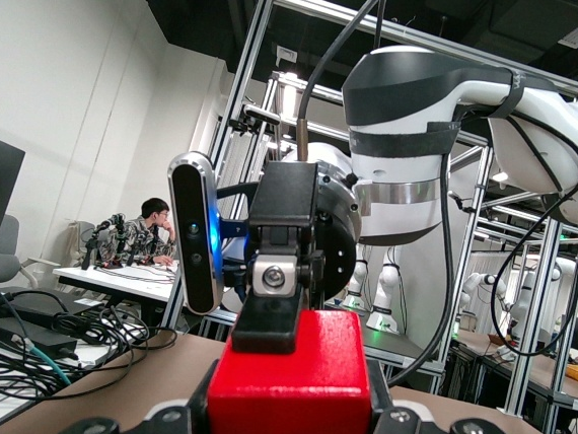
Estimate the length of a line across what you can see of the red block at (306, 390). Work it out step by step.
Physical size ≈ 4.6 cm
Opposite edges: (208, 390), (369, 390)
Size in pixels = 369 - 208 = 161 px
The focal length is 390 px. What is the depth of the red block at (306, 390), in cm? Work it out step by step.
Distance from the camera = focal length · physical size / size in pixels = 390 · 4.6 / 161 = 11.1 cm
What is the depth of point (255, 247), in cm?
16.0
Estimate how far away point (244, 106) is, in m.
1.23
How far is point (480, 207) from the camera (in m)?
2.03
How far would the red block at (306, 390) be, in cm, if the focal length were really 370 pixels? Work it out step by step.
Distance from the camera = focal length · physical size / size in pixels = 370 · 4.6 / 161 = 10.6 cm
